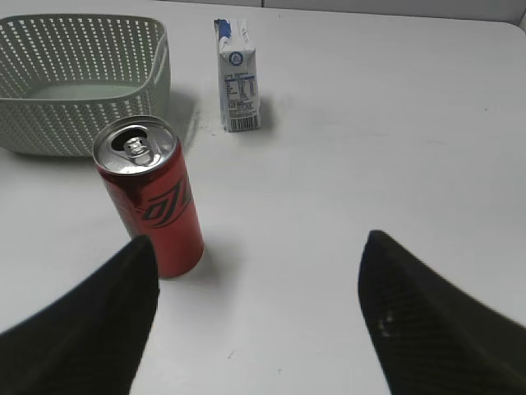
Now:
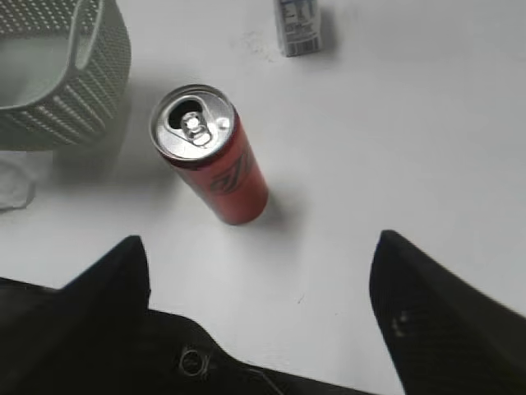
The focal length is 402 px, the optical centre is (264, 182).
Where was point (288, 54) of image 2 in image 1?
[230, 130]
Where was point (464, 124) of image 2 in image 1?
[386, 192]
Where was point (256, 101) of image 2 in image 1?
[197, 166]
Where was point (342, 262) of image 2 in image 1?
[277, 315]
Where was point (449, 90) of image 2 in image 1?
[371, 165]
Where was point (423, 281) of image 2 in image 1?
on the gripper
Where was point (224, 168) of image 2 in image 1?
[162, 192]
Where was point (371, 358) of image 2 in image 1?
out of view
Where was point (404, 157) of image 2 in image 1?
[336, 217]
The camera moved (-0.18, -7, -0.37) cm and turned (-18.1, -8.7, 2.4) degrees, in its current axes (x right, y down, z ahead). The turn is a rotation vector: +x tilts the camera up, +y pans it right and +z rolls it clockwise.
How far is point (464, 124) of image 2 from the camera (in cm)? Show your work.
In image 1: (386, 192)
Lens distortion: small
Without the rotation = (386, 192) rotated by (18.1, 8.7, -2.4) degrees = (462, 51)
Parallax in y = 51 - 124 = -73 px
Pixels from centre = 51 - 182 = -131 px
Depth = (focal length * move down - pixels from centre * move ahead) / parallax = (402 * (-7) - (-131) * (-0.37)) / (-73) = (-2814 - 48.47) / (-73) = -2862.47 / (-73) = 39.2 cm
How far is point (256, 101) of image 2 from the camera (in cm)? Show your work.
In image 1: (197, 166)
Lens distortion: small
Without the rotation = (197, 166) rotated by (18.1, 8.7, -2.4) degrees = (253, 35)
Parallax in y = 35 - 101 = -66 px
Pixels from centre = 35 - 182 = -147 px
Depth = (focal length * move down - pixels from centre * move ahead) / parallax = (402 * (-7) - (-147) * (-0.37)) / (-66) = (-2814 - 54.39) / (-66) = -2868.39 / (-66) = 43.5 cm
